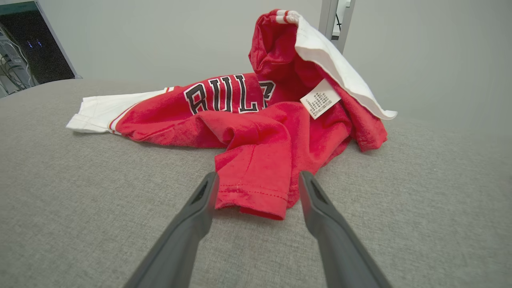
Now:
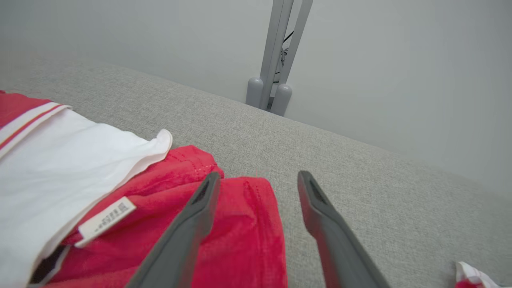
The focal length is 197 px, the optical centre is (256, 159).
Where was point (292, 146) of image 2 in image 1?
hidden
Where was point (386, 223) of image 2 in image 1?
[424, 142]
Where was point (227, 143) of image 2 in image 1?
hidden
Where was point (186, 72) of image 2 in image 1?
hidden
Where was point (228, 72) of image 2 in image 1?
hidden
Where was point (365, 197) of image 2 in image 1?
[402, 131]
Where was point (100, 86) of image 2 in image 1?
hidden
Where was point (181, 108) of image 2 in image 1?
hidden
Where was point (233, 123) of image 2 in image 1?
hidden
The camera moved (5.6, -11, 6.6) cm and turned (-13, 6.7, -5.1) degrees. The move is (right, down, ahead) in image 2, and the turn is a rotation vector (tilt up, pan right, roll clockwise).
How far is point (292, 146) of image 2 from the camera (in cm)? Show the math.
In image 1: hidden, so can't triangulate
Depth by eye ≈ 21.2 cm
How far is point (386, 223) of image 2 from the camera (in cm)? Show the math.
In image 1: (424, 142)
Lens distortion: small
Corrected for the turn = (424, 142) rotated by (13, -6.7, 5.1) degrees = (395, 112)
Parallax in y = 112 - 223 = -111 px
Pixels from centre = 112 - 159 = -47 px
Depth = (focal length × move down - pixels from centre × move ahead) / parallax = (197 × (-11) - (-47) × 6.6) / (-111) = (-2167 - (-310.2)) / (-111) = -1856.8 / (-111) = 16.7 cm
